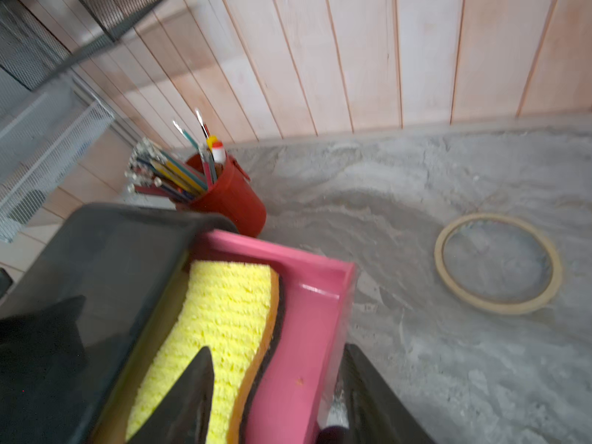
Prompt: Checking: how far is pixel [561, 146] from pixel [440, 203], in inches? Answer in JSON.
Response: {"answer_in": 5.1}

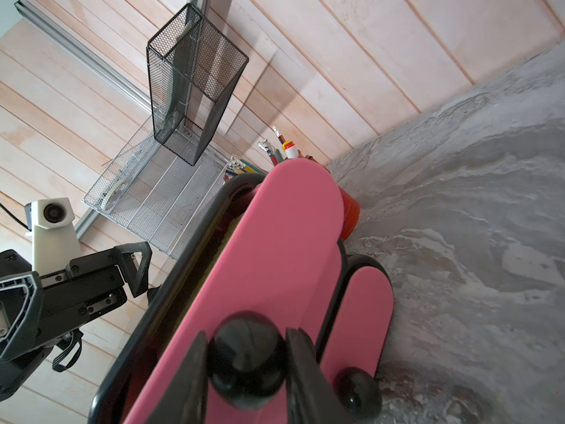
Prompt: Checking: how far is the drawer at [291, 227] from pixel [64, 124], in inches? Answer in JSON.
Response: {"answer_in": 35.9}

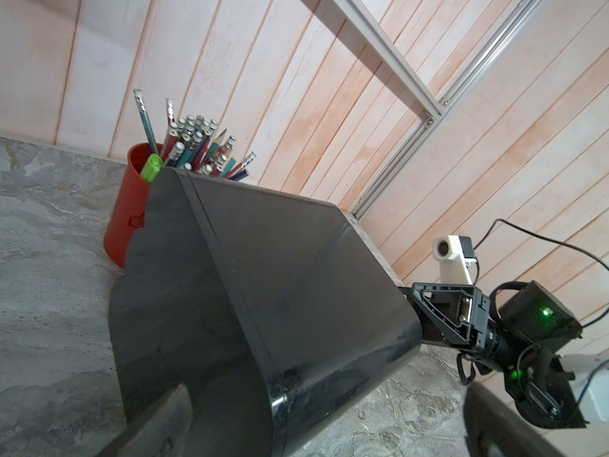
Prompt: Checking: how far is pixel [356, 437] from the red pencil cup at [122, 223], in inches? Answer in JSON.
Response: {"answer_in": 14.2}

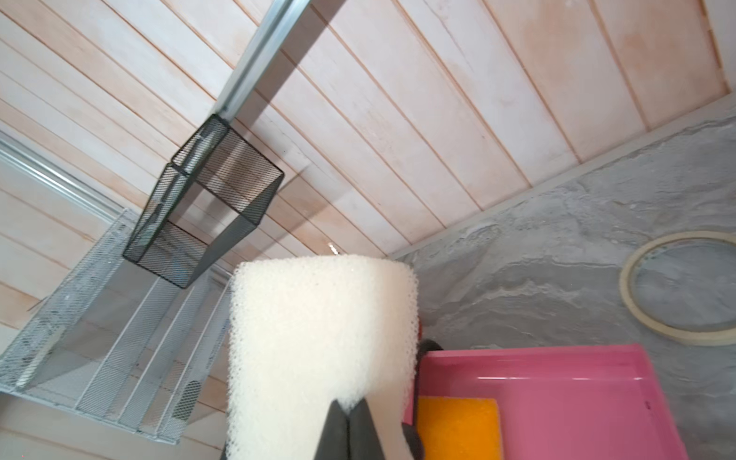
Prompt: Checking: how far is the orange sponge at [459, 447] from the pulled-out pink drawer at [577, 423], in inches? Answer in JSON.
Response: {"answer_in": 3.3}

